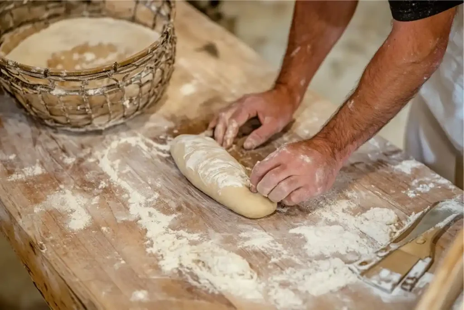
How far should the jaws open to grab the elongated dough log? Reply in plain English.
Around 76 mm, I'd say.
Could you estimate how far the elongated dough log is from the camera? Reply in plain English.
Roughly 1115 mm from the viewpoint.
